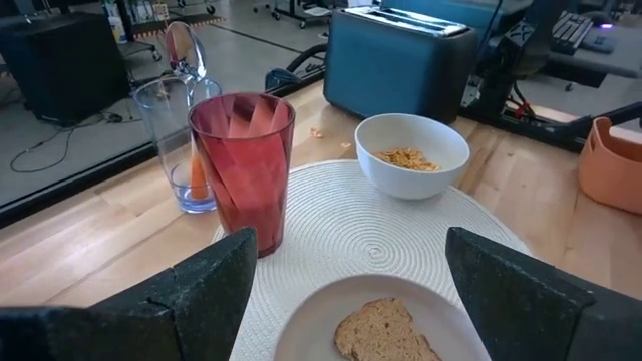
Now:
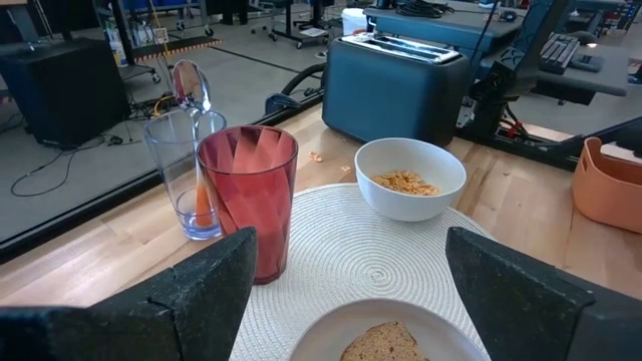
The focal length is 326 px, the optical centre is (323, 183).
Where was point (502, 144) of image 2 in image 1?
[507, 125]
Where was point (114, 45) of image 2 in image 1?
[113, 20]
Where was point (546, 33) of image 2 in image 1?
[558, 11]
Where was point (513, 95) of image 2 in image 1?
[521, 74]
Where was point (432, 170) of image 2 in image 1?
[435, 148]
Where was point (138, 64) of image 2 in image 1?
[138, 41]
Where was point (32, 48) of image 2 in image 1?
[29, 21]
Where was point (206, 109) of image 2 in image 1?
[201, 76]
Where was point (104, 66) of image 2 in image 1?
[103, 41]
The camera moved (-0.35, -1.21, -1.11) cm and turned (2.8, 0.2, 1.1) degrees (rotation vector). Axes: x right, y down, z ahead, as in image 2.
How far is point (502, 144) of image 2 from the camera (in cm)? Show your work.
Match in image 1: (507, 125)
Lens distortion: small
Without the rotation = (507, 125) rotated by (-2.8, -0.2, -1.1) degrees = (503, 138)
Parallax in y = 138 - 144 = -6 px, too small to triangulate
Depth ~ 63.2 cm
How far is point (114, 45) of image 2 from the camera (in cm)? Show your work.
Match in image 1: (113, 20)
Lens distortion: small
Without the rotation = (113, 20) rotated by (-2.8, -0.2, -1.1) degrees = (113, 43)
Parallax in y = 43 - 45 = -2 px, too small to triangulate
Depth ~ 336.0 cm
